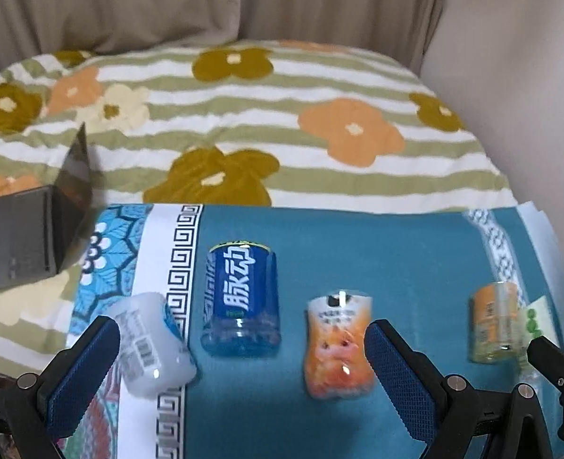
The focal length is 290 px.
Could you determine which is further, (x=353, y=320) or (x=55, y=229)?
(x=55, y=229)

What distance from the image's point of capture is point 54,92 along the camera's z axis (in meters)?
0.723

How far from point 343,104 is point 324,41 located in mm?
603

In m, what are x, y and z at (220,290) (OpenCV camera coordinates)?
(-0.046, 0.046, 0.213)

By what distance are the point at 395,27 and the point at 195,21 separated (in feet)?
2.936

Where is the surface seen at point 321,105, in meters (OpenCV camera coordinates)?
(0.118, -0.344, 0.755)

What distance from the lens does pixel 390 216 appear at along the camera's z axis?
36.1 centimetres

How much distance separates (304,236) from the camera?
316mm

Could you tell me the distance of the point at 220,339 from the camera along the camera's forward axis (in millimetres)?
200

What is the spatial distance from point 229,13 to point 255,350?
1079mm

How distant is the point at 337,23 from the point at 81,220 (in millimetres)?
1246

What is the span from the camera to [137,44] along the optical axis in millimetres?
945

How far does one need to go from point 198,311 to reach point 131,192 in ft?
1.319

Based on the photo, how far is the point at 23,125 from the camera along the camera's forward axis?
61.3 cm

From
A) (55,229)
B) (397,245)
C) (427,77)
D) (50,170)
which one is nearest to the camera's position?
(397,245)

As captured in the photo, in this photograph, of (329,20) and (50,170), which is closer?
(50,170)

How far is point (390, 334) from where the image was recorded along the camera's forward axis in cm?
10.2

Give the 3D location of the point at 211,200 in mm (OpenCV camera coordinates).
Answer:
(-134, -56, 541)

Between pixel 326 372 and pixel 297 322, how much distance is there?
0.074m

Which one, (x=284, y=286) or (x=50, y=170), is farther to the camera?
(x=50, y=170)

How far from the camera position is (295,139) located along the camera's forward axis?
67.2 centimetres

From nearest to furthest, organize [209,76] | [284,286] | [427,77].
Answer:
[284,286], [209,76], [427,77]

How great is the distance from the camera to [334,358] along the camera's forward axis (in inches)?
7.81
